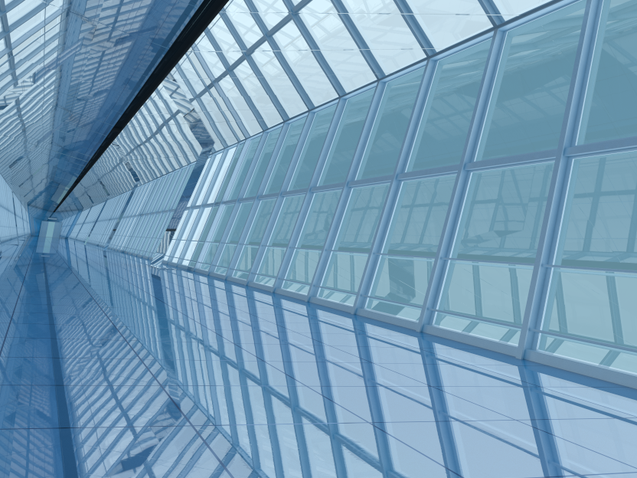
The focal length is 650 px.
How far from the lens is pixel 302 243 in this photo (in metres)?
33.1

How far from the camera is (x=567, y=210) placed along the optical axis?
46.6 meters

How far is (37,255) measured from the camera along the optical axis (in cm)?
2507

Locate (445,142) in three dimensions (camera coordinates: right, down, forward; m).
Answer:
(8.09, -5.97, 41.26)

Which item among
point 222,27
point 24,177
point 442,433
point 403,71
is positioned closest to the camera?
point 442,433

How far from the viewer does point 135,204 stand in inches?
1591

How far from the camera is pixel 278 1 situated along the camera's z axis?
721 centimetres

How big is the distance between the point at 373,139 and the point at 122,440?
35.1 metres

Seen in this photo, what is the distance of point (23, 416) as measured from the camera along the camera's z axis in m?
3.65

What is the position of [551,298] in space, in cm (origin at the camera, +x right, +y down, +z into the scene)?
(1518, 358, 4549)

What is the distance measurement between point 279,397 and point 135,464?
160cm

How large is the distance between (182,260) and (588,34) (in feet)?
55.6

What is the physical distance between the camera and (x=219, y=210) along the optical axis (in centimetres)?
2242

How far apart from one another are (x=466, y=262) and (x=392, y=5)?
3433 centimetres

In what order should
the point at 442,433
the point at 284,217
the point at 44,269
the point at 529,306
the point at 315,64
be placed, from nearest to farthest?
the point at 442,433 < the point at 529,306 < the point at 315,64 < the point at 44,269 < the point at 284,217

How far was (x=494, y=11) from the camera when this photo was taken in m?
8.75

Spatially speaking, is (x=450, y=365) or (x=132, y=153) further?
(x=132, y=153)

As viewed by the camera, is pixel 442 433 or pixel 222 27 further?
pixel 222 27

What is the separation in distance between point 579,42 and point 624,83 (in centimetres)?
4714

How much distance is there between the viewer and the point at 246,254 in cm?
3390

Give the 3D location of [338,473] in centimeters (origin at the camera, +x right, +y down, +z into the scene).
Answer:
(8, 95, 320)

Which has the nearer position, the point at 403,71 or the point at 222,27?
the point at 222,27

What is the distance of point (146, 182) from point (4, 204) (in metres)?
7.95
